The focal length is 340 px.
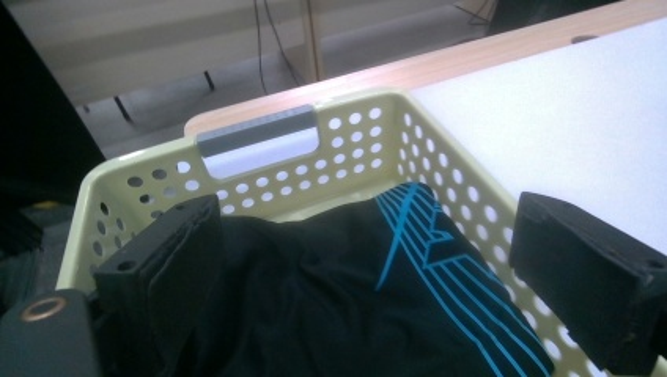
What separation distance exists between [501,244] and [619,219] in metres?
0.143

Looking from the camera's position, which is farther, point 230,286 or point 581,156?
point 581,156

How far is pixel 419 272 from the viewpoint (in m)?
0.194

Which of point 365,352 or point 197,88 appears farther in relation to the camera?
point 197,88

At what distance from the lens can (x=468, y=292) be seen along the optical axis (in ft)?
0.593

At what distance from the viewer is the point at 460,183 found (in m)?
0.194

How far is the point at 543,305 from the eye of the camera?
15.5 centimetres

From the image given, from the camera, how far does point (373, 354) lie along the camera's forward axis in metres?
0.170

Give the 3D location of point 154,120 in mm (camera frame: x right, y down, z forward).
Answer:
(-794, -303, 1517)

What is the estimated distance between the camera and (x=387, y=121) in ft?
0.813

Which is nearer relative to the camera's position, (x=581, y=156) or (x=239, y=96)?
(x=581, y=156)

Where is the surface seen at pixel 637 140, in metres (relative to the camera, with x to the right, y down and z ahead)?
(0.269, -0.042, 0.298)

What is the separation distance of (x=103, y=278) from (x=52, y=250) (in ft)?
4.451

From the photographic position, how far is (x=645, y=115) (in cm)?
31.9

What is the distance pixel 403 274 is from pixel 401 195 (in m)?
0.055

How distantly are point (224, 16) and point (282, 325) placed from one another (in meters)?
1.271

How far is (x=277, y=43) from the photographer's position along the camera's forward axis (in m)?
1.335
